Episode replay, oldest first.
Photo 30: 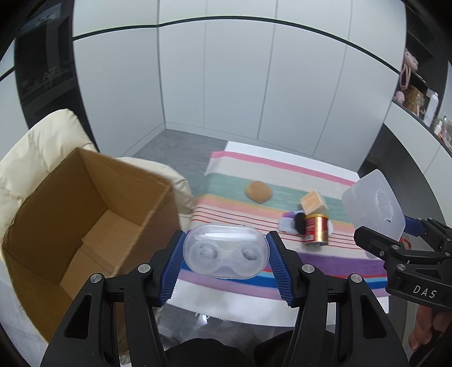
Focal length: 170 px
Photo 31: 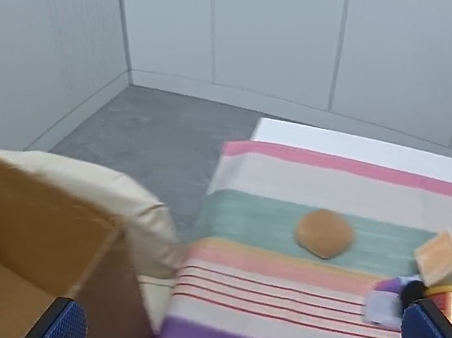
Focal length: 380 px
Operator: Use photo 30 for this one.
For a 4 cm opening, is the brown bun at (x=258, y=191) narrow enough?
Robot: nope
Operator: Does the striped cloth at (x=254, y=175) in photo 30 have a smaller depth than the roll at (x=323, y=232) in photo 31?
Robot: nope
